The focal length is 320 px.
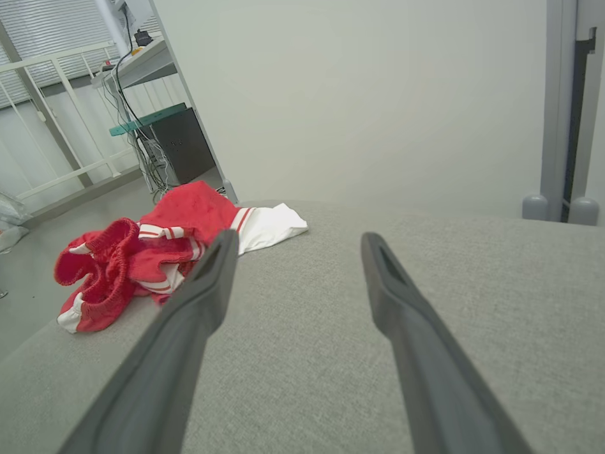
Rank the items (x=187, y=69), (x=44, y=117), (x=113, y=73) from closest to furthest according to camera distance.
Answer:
1. (x=187, y=69)
2. (x=113, y=73)
3. (x=44, y=117)

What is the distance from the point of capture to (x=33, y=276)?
5.227 feet

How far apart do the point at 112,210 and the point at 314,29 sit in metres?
2.016

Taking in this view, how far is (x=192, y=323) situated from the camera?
7.2cm

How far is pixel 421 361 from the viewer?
0.210 ft

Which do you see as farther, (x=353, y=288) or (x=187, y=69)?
(x=187, y=69)

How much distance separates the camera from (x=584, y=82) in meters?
0.432

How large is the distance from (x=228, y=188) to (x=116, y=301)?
871 millimetres

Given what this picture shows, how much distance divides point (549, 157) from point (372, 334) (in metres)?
0.490

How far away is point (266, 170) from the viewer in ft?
3.295

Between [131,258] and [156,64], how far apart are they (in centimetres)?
130.1

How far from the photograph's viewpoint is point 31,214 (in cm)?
235.8

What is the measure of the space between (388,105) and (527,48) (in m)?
0.244

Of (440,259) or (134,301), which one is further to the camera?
(134,301)

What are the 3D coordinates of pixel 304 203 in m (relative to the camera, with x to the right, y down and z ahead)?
(0.004, -0.040, 0.517)

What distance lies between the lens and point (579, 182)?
0.494 metres

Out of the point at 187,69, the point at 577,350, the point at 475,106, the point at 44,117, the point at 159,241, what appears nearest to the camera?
the point at 577,350

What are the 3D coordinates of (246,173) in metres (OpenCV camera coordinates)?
(-0.193, -0.186, 1.075)

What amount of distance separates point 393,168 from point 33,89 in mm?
2841

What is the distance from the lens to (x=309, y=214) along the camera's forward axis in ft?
1.526

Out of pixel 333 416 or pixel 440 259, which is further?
pixel 440 259

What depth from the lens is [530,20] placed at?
0.429m

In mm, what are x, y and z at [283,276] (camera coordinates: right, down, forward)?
(-20, 51, 326)
